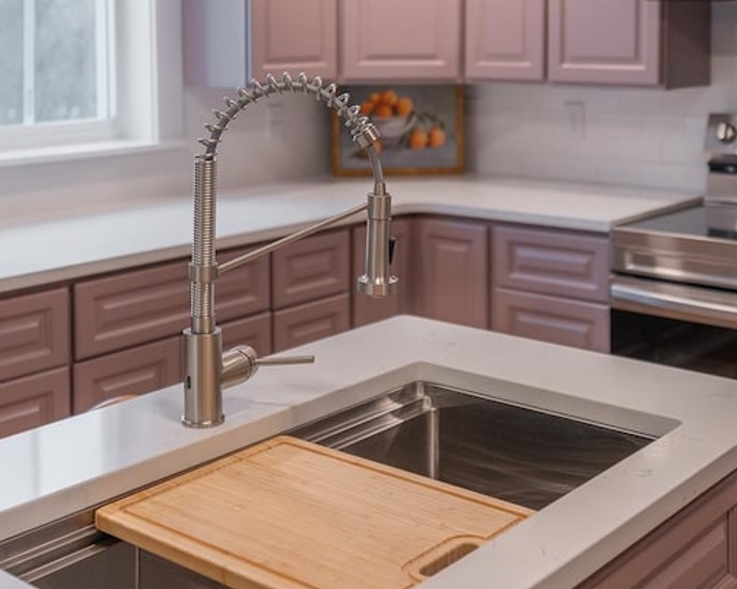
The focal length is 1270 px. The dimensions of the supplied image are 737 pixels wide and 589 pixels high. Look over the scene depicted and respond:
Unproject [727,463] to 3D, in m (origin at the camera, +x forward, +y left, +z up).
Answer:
(1.70, -0.48, -0.23)

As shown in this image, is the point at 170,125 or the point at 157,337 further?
the point at 170,125

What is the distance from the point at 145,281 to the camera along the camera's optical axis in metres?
3.13

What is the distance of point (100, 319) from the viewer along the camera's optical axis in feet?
10.0

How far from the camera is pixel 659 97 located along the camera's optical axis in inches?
159

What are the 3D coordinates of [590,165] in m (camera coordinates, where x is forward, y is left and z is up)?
(4.26, -0.74, 0.43)

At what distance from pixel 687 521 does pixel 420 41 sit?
2659mm

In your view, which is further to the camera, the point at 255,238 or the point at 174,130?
the point at 174,130

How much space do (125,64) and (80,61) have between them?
0.14 m

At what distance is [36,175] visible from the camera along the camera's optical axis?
3649 mm

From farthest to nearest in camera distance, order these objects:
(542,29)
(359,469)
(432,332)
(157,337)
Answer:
1. (542,29)
2. (157,337)
3. (432,332)
4. (359,469)

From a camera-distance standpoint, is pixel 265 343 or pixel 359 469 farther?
pixel 265 343

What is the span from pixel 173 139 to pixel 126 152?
0.70ft

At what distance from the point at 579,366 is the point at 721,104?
6.83ft

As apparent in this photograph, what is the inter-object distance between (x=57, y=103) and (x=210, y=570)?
2723 mm

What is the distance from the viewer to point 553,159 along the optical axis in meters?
4.35

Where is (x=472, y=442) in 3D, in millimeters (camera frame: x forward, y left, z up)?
(1960, -161, -227)

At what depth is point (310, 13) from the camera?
3956mm

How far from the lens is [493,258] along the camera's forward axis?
3.72 m

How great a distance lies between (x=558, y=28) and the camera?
3.83 metres

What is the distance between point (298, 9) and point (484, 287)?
1033mm

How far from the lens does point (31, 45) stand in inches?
149

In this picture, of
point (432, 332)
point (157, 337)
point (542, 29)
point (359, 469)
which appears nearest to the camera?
point (359, 469)
